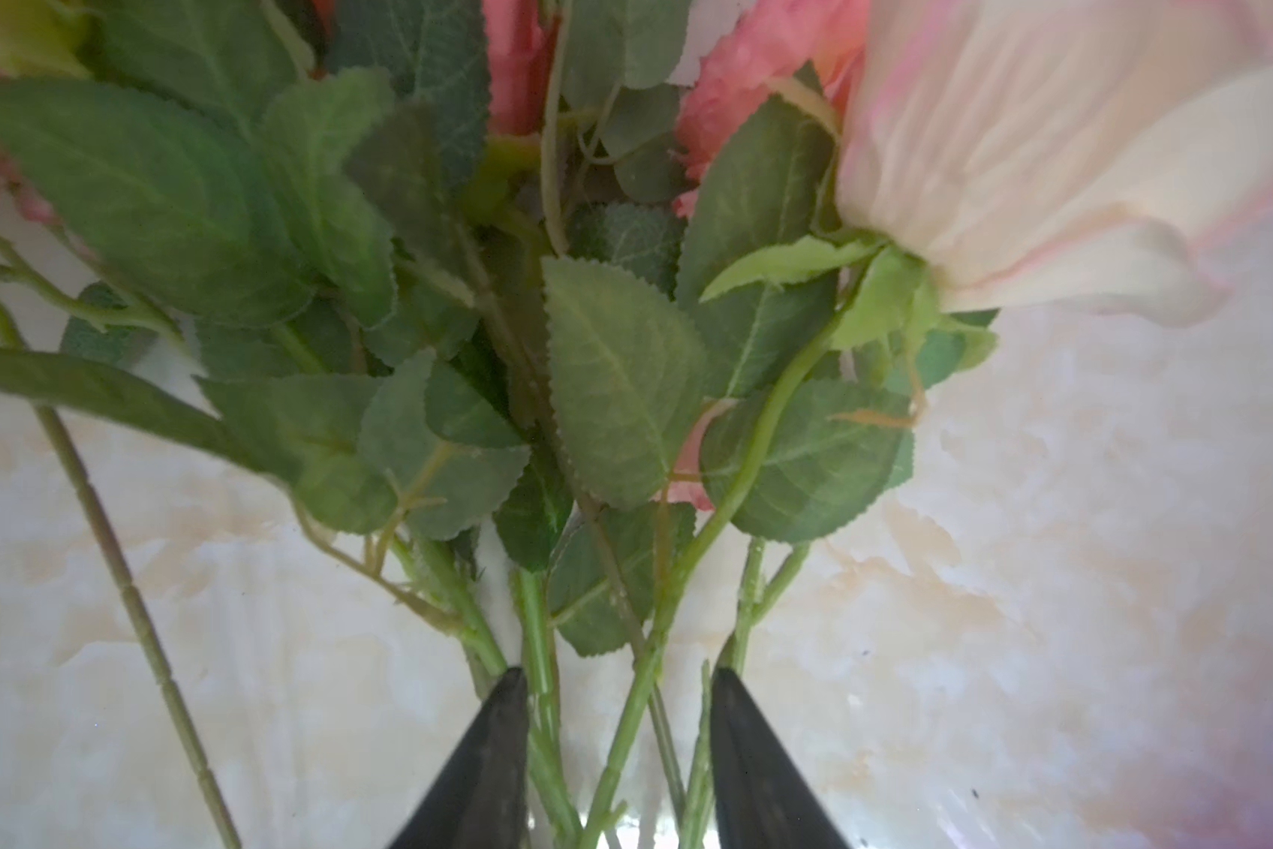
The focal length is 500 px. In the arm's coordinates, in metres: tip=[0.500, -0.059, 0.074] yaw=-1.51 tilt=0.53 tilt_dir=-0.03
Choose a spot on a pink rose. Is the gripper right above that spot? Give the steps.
Pink rose: at (808, 17)
Where the gripper would land: (602, 618)
Error right in the picture: about 0.042 m
Error up in the picture: about 0.127 m
Picture right, in the arm's axes = (cos(yaw), sin(yaw)) = (cos(-1.51), sin(-1.51)) = (0.061, -0.998)
Picture up, in the arm's axes = (-sin(yaw), cos(yaw)) = (0.998, 0.061)
Move = error right * picture right + error up * picture up = 0.042 * (0.061, -0.998) + 0.127 * (0.998, 0.061) = (0.129, -0.034) m
Goal = tip + move = (0.500, -0.059) + (0.129, -0.034) = (0.629, -0.093) m
Distance to move = sqrt(0.129^2 + (-0.034)^2) = 0.133 m
Lined up (within 0.02 m)? 0.133 >= 0.02, so no
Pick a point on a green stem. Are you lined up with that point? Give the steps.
Green stem: at (812, 351)
Where the gripper would land: (602, 618)
Error right in the picture: about 0.039 m
Error up in the picture: about 0.061 m
Picture right, in the arm's axes = (cos(yaw), sin(yaw)) = (cos(-1.51), sin(-1.51)) = (0.061, -0.998)
Picture up, in the arm's axes = (-sin(yaw), cos(yaw)) = (0.998, 0.061)
Move = error right * picture right + error up * picture up = 0.039 * (0.061, -0.998) + 0.061 * (0.998, 0.061) = (0.063, -0.035) m
Goal = tip + move = (0.500, -0.059) + (0.063, -0.035) = (0.563, -0.094) m
Distance to move = sqrt(0.063^2 + (-0.035)^2) = 0.072 m
Lined up (within 0.02 m)? 0.072 >= 0.02, so no
